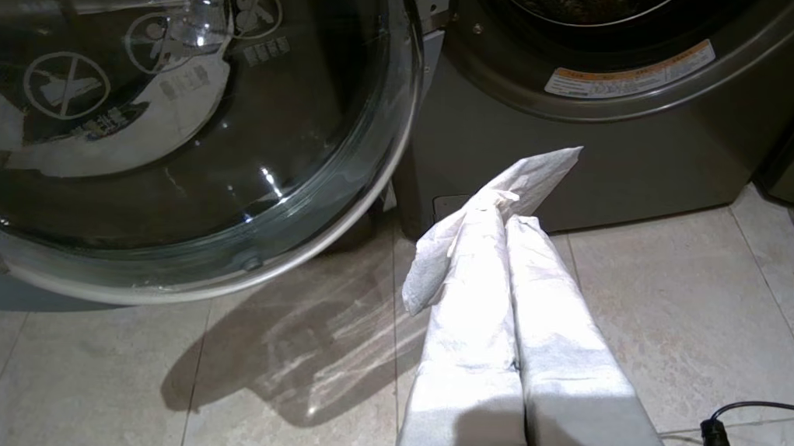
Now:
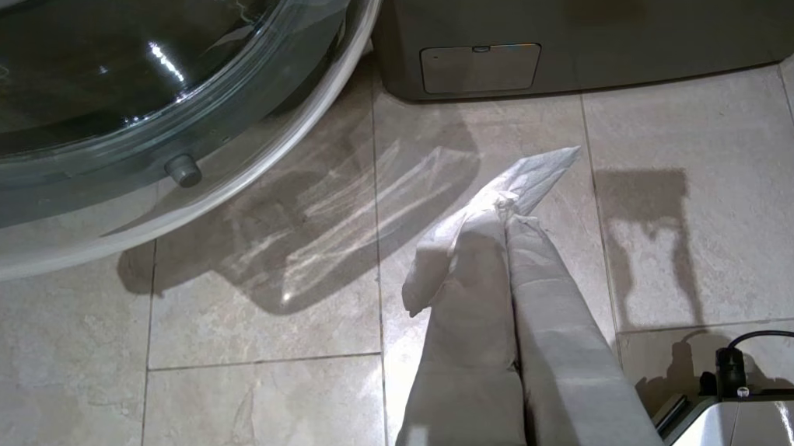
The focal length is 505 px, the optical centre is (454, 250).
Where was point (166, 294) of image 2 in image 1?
[201, 410]
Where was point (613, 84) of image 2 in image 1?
[592, 224]
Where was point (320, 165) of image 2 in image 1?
[347, 295]
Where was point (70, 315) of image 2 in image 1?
[111, 431]
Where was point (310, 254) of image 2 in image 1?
[335, 371]
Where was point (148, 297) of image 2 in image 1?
[185, 414]
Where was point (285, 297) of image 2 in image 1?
[310, 410]
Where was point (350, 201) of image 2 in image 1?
[372, 325]
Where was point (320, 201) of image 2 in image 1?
[346, 326]
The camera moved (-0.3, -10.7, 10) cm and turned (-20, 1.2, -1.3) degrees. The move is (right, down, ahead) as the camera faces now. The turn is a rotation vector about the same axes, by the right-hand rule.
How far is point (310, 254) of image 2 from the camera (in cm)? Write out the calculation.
In image 1: (335, 371)
Lens distortion: small
With the camera's turn undone = (335, 371) rotated by (20, -1.2, 1.3) degrees = (326, 190)
Disparity in y = 190 − 254 = -64 px
Pixels from centre = 190 − 250 = -60 px
Depth = (focal length × move down − pixels from centre × move ahead) ÷ disparity = (505 × (-10.7) − (-60) × 10) ÷ (-64) = (-5403.5 − (-600)) ÷ (-64) = -4803.5 ÷ (-64) = 75.1 cm
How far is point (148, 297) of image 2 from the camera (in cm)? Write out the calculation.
In image 1: (185, 414)
Lens distortion: small
With the camera's turn undone = (185, 414) rotated by (20, -1.2, 1.3) degrees = (183, 227)
Disparity in y = 227 − 297 = -70 px
Pixels from centre = 227 − 250 = -23 px
Depth = (focal length × move down − pixels from centre × move ahead) ÷ disparity = (505 × (-10.7) − (-23) × 10) ÷ (-70) = (-5403.5 − (-230)) ÷ (-70) = -5173.5 ÷ (-70) = 73.9 cm
